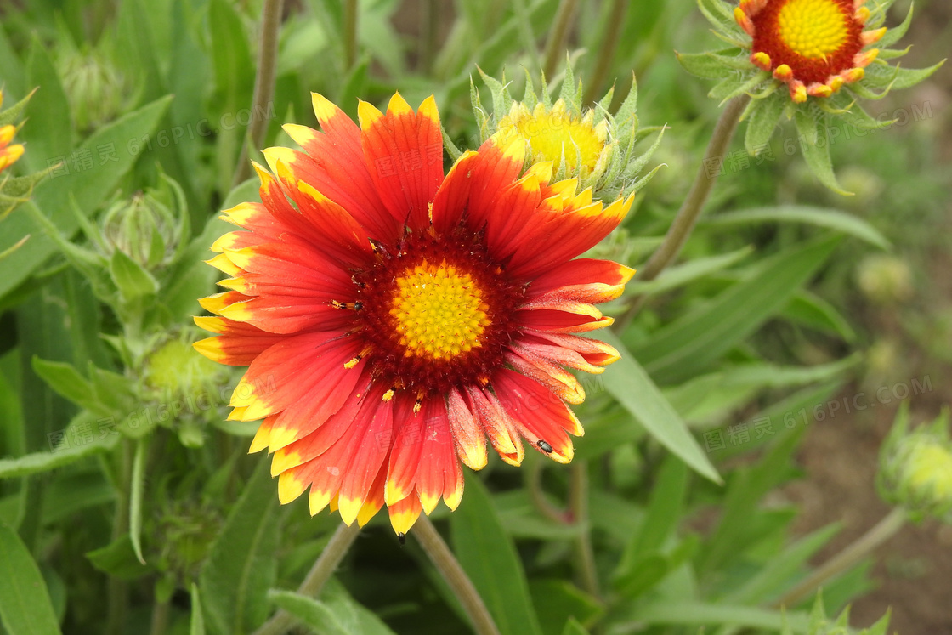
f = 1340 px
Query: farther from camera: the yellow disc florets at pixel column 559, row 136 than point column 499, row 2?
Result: No.
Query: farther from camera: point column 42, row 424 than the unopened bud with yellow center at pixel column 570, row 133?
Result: Yes.
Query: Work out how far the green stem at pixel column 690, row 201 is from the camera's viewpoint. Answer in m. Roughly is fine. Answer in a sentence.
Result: The distance between the lens and the green stem at pixel column 690, row 201 is 0.24m.
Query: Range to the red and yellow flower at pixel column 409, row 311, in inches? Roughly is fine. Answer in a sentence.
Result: From the viewpoint of this photo, the red and yellow flower at pixel column 409, row 311 is 9in away.
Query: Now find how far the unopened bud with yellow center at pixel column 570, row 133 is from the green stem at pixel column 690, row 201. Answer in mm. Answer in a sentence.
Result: Measured in 3D, the distance from the green stem at pixel column 690, row 201 to the unopened bud with yellow center at pixel column 570, row 133 is 41mm.
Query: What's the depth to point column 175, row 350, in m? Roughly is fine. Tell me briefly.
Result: The depth of point column 175, row 350 is 0.24m.
